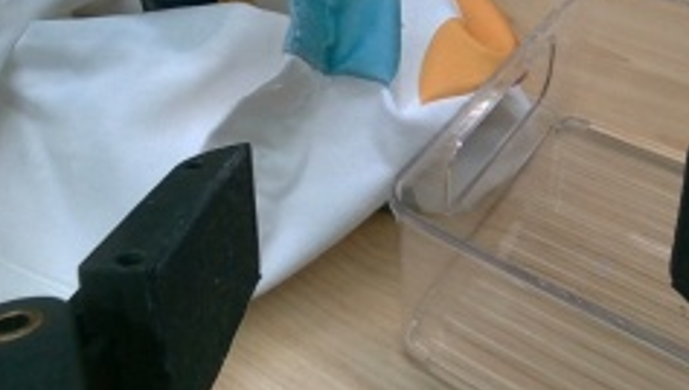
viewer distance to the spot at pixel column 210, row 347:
0.087 m.
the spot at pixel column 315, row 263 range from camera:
0.259 m.
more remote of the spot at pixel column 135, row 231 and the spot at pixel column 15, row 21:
The spot at pixel column 15, row 21.
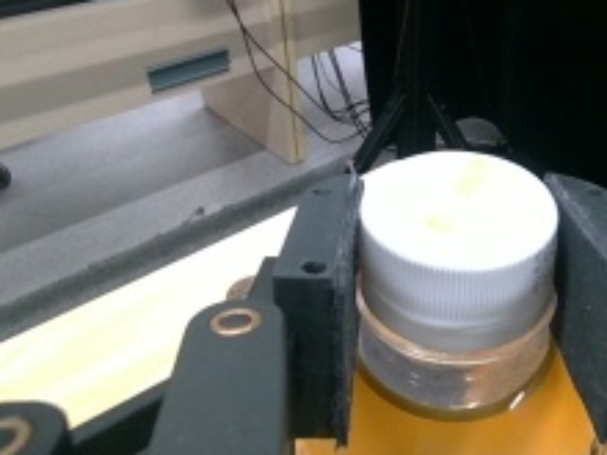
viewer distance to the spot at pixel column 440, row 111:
1.513 m.
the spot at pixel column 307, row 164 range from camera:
1.856 m.
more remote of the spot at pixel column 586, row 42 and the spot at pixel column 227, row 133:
The spot at pixel column 227, row 133.
